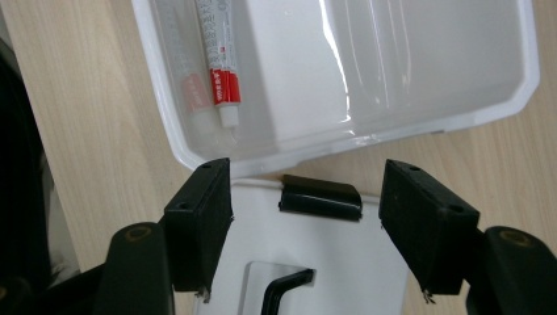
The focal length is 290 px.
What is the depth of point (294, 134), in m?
0.255
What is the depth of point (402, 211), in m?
0.087
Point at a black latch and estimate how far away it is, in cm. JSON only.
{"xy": [321, 197], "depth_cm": 23.3}
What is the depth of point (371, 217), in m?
0.238
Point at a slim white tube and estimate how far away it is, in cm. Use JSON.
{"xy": [220, 59], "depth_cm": 22.8}
